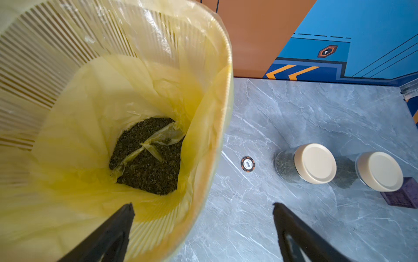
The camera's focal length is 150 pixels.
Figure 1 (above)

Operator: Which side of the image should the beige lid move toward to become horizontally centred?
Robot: Left.
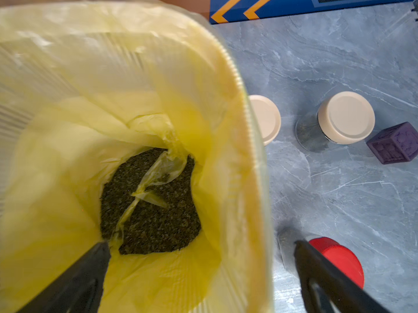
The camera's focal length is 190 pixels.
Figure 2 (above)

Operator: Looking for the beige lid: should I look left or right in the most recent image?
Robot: Right.
